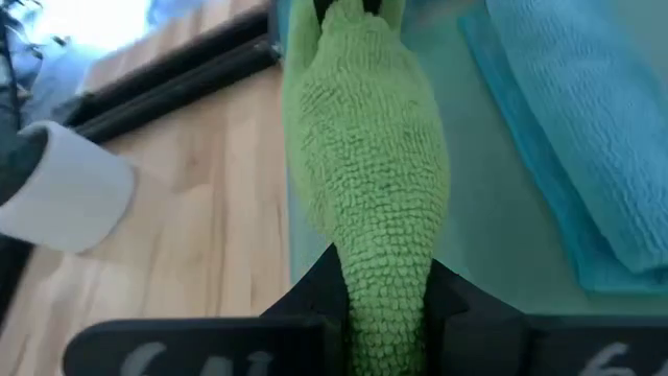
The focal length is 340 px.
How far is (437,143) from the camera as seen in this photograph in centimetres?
10.1

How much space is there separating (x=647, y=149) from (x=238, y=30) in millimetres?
347

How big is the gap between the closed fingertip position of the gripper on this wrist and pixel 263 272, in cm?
14.2

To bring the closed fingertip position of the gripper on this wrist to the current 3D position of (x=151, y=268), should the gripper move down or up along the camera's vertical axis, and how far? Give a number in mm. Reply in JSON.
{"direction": "down", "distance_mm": 45}

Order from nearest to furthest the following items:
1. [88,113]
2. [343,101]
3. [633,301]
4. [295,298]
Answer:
[295,298] < [343,101] < [633,301] < [88,113]

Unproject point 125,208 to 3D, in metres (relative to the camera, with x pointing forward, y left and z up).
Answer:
(0.333, 0.210, -0.017)

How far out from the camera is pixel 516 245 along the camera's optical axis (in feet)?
0.575

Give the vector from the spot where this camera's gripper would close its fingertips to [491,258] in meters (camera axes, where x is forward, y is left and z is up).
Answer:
(0.068, -0.071, -0.016)

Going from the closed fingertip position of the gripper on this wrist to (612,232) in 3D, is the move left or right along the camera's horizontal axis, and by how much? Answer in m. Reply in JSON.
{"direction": "right", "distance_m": 0.097}

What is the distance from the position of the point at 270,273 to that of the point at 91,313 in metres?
0.178

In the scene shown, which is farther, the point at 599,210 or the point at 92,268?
the point at 92,268

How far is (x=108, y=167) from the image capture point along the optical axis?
0.303 metres

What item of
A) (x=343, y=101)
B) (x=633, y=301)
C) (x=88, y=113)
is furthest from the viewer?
(x=88, y=113)

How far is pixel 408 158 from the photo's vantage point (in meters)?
0.093

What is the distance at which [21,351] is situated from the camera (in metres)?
0.298

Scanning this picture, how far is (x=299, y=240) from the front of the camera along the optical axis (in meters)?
0.231

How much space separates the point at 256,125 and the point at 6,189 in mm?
203

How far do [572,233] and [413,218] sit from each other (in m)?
0.118

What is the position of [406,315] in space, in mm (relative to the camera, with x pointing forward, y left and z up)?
(72, -15, -27)

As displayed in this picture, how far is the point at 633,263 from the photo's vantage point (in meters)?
0.124

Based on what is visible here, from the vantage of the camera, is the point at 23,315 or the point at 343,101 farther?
the point at 23,315

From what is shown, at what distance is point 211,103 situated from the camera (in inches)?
14.08

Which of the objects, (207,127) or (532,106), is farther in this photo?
(207,127)

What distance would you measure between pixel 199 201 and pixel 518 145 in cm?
24.9

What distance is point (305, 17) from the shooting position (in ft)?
0.444

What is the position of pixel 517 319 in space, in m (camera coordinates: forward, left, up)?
(0.037, -0.020, -0.014)

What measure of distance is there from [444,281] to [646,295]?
0.131m
